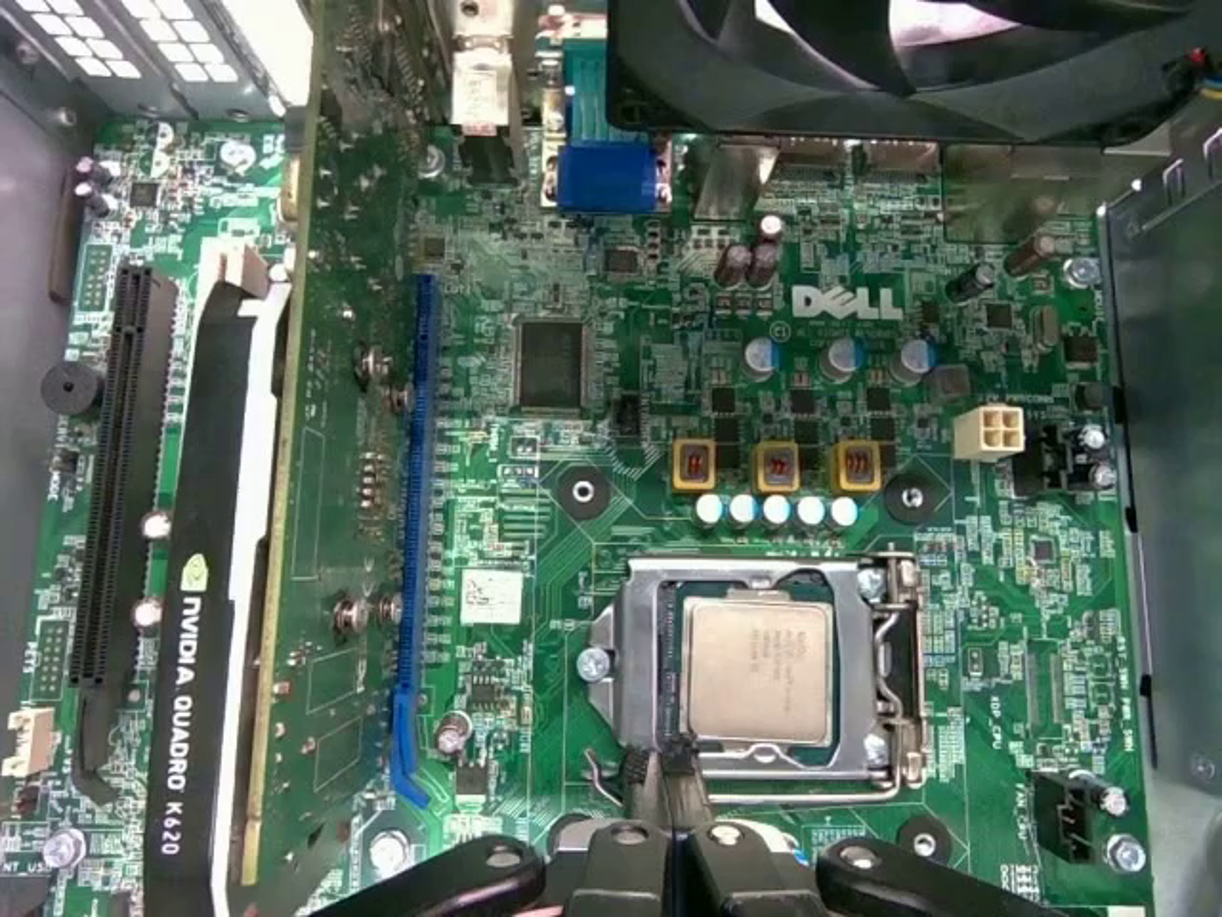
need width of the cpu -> 0.031m
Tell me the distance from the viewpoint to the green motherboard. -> 0.172m
